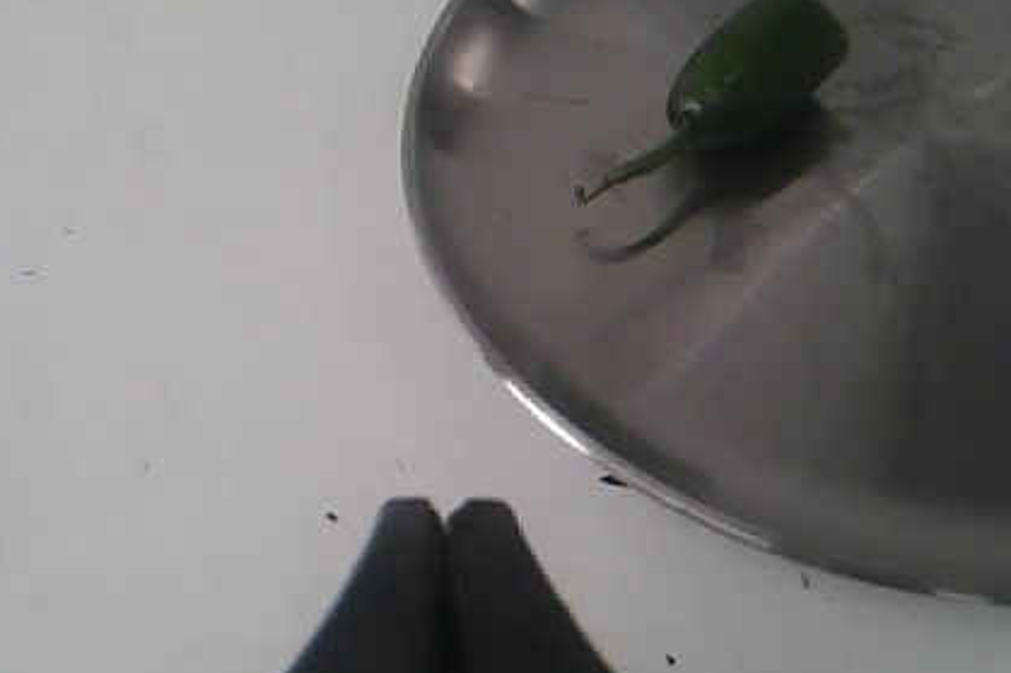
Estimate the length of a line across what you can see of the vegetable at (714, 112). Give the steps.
Real size ≈ 2.5 cm
Endpoints: (677, 75), (748, 146)
Apparent size = √((748 − 677)² + (146 − 75)²) = 100 px
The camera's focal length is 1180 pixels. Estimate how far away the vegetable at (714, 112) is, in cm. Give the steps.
Distance from the camera = focal length × real size / apparent size = 1180 × 2.5 / 100 = 29.5 cm
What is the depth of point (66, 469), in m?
0.263
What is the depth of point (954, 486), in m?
0.231
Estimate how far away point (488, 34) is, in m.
0.331
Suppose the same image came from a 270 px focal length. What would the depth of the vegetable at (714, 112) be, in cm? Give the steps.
Distance from the camera = focal length × real size / apparent size = 270 × 2.5 / 100 = 6.8 cm
